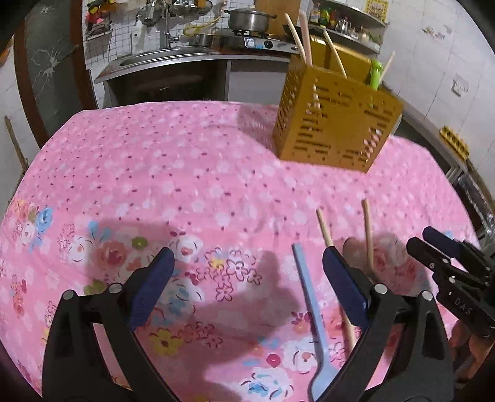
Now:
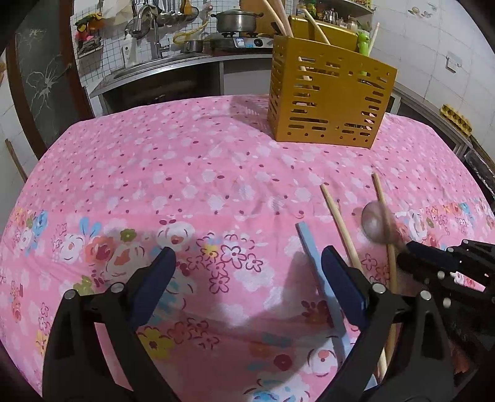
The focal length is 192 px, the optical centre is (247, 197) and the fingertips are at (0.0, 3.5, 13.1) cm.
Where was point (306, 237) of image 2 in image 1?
[300, 257]
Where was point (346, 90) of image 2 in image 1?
[353, 119]
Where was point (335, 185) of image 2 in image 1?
[330, 210]
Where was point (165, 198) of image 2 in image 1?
[175, 209]
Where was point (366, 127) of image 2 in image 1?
[365, 154]
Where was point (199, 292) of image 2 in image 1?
[207, 299]
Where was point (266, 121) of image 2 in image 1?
[271, 137]
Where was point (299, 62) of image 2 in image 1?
[313, 89]
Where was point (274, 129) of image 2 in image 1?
[279, 147]
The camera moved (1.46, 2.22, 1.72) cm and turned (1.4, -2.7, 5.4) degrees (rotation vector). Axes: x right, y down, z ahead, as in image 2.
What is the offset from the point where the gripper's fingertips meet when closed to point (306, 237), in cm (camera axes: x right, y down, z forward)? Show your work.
Match in image 1: (300, 257)
Lens distortion: too large to triangulate
Depth ≈ 14.3 cm
Right of the camera ≈ 4.7 cm
Down from the camera ≈ 3.1 cm
Offset = (right, down, depth) − fingertips = (4.7, 3.1, 14.3) − (0.0, 3.5, 13.1) = (4.7, -0.4, 1.2) cm
Between the fingers? maybe
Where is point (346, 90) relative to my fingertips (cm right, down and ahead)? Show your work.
Match in image 1: (353, 119)
Lens distortion: too large to triangulate
Depth ≈ 17.6 cm
Right of the camera ≈ 11.7 cm
Down from the camera ≈ -12.5 cm
Offset = (right, down, depth) − fingertips = (11.7, -12.5, 17.6) − (0.0, 3.5, 13.1) = (11.7, -16.0, 4.5) cm
Between the fingers? no
